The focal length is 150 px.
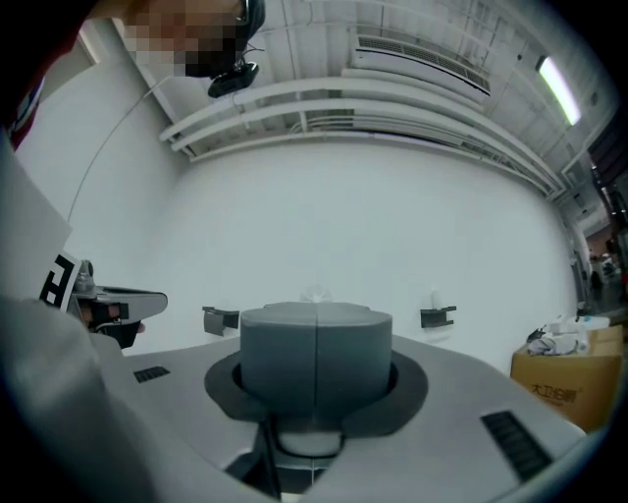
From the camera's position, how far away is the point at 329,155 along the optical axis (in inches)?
42.94

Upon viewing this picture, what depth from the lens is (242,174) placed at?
3.641 ft

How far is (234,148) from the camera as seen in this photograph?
1218 millimetres

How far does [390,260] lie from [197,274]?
119.4cm

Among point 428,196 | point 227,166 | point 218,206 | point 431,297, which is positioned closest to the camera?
point 431,297

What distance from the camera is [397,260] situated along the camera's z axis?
0.749 meters

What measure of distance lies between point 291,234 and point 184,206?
1141 millimetres

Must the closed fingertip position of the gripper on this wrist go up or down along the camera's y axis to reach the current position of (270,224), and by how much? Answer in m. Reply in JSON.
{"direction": "up", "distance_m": 0.243}

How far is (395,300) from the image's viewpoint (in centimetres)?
68.2

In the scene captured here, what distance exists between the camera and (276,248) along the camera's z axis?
2.749ft

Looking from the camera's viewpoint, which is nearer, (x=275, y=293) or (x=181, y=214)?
(x=275, y=293)

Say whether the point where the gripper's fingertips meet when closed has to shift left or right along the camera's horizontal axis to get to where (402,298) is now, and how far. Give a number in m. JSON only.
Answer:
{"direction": "right", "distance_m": 0.448}

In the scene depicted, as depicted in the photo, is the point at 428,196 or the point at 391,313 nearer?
the point at 391,313

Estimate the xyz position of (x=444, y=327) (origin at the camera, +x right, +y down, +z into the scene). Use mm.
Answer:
(677, 387, 595)

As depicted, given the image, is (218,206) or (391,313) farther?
(218,206)

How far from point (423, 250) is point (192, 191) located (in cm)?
195.9

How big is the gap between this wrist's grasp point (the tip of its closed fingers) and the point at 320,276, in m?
0.658

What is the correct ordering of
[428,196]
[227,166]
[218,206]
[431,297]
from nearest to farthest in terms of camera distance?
[431,297] → [428,196] → [218,206] → [227,166]

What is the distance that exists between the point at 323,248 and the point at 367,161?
0.827m

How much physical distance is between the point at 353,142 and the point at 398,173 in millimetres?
519

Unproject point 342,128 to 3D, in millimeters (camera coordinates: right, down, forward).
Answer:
(249, -1195, 1139)

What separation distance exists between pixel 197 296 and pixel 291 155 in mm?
1294

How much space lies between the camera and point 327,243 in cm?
82.1

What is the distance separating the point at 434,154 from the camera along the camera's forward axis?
104.2cm

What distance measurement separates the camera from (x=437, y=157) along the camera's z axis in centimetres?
102.5

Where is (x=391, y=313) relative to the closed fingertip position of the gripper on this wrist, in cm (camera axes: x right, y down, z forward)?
(37.6, 24.0, 55.5)

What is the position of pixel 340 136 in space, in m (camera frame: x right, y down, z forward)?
(0.219, -1.066, 1.113)
